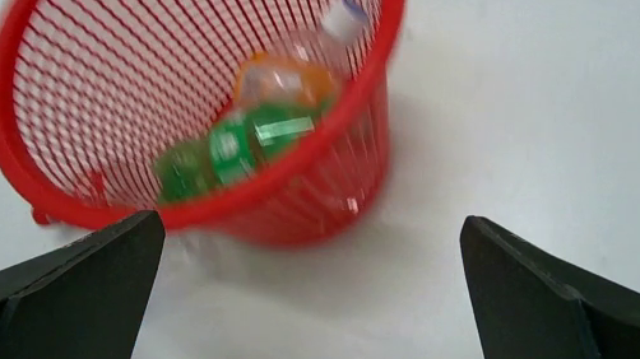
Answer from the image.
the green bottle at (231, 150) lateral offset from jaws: 5.7 cm to the left
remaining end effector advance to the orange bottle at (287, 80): 18.7 cm
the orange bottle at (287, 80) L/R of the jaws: left
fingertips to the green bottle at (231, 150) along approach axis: 12.5 cm
